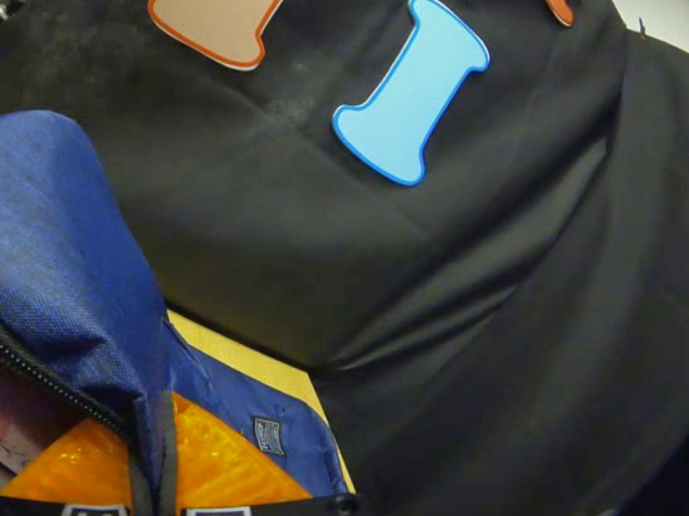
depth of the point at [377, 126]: 51.3 centimeters
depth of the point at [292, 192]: 50.7 centimeters
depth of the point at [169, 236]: 46.8 centimeters
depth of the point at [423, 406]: 88.1 centimeters
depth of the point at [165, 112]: 39.2 centimeters
